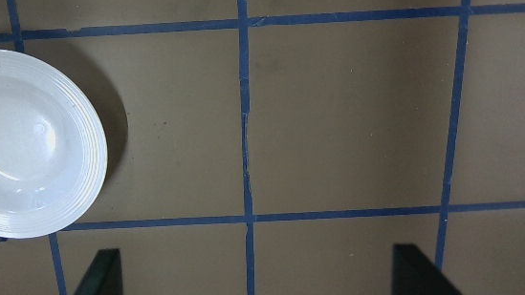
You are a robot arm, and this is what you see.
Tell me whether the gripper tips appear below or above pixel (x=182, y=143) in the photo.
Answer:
The gripper tips appear below pixel (x=182, y=143) in the photo.
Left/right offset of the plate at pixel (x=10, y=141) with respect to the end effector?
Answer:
Seen from the wrist camera, the plate at pixel (x=10, y=141) is offset from the fingertips by 25.4 centimetres to the left.
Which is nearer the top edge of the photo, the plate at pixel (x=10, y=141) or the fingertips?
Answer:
The plate at pixel (x=10, y=141) is closer to the top edge than the fingertips.
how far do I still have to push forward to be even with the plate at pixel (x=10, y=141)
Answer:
Measured along the approach axis, the fingertips are short of the plate at pixel (x=10, y=141) by 34.6 centimetres.
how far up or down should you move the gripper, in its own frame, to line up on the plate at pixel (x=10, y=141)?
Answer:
The TCP, moving up or down in the gripper's frame to center on the plate at pixel (x=10, y=141), needs to go 3.3 centimetres down.
